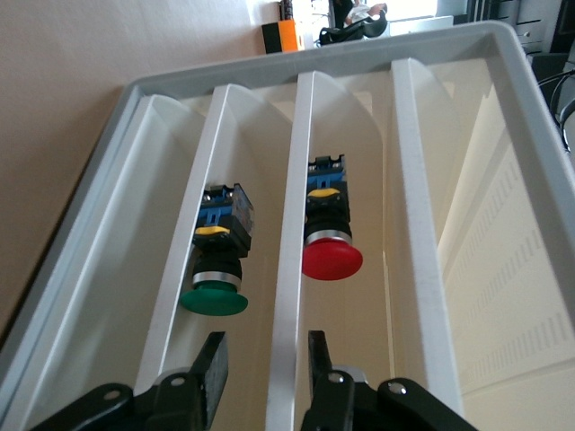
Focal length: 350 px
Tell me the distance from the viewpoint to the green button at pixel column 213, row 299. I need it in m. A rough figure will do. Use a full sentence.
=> From the viewpoint of this photo, the green button at pixel column 213, row 299 is 0.19m away.
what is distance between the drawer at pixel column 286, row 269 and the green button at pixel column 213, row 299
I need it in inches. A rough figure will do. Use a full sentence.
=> The drawer at pixel column 286, row 269 and the green button at pixel column 213, row 299 sit about 2in from each other.
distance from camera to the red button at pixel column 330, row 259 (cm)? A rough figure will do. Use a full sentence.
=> The estimated depth of the red button at pixel column 330, row 259 from the camera is 20cm.
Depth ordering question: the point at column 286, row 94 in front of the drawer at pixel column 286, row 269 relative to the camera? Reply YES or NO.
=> NO
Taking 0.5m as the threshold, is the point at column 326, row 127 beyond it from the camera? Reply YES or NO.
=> NO
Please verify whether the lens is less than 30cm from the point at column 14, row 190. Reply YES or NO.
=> YES
